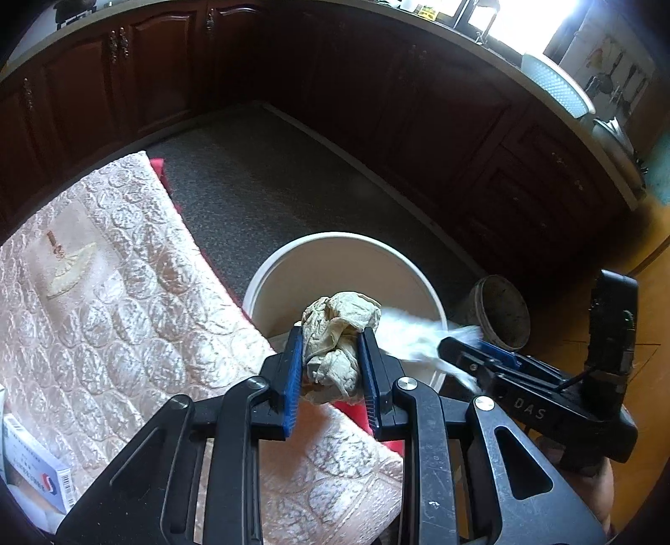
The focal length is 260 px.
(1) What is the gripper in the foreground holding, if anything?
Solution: A crumpled beige wad
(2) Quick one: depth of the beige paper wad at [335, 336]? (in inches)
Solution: 4.1
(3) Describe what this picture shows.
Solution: In a kitchen with dark wooden cabinets, a black gripper holds a crumpled beige wad above a white bin beside a table with a shiny quilted cover, while a second gripper is visible at the right.
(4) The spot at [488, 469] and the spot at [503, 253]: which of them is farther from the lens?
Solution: spot at [503, 253]
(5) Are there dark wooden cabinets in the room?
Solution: Yes, there are.
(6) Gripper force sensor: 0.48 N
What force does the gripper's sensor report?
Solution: 0.48 N
